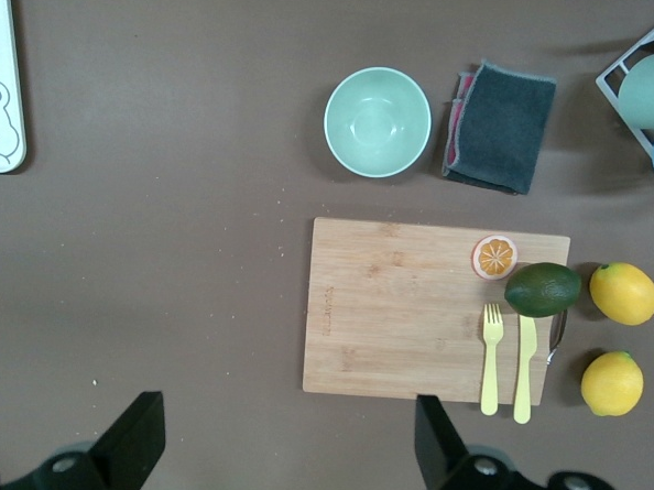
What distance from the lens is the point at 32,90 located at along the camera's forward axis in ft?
1.717

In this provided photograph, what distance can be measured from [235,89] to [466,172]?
0.298 meters

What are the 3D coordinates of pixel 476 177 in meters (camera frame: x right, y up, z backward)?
(0.178, 0.080, -0.511)

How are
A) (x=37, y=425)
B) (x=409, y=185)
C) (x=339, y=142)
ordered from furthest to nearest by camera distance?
(x=37, y=425) → (x=409, y=185) → (x=339, y=142)

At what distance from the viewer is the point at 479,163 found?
0.509m

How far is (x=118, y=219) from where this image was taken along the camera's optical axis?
1.808 feet

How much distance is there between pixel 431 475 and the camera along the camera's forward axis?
0.413 feet

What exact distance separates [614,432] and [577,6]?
0.574 metres

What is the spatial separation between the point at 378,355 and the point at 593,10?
1.643ft

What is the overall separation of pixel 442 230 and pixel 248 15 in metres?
0.354

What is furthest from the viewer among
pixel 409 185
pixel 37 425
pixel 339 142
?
pixel 37 425

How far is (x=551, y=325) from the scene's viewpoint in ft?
1.852

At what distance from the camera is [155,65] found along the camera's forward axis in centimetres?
52.0

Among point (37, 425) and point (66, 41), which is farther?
point (37, 425)

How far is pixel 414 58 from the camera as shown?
0.521 metres

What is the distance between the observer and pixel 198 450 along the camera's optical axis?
609 mm

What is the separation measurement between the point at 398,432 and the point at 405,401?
4.9cm

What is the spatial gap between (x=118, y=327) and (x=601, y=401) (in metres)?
0.647

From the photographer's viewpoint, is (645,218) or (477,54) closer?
(477,54)

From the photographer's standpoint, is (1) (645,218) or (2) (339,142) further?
(1) (645,218)

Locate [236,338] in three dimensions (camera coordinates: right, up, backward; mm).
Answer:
(-124, -128, -580)

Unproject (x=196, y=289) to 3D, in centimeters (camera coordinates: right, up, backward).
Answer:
(-17.5, -5.9, -56.7)

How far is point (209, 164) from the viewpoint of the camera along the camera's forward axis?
1.772ft
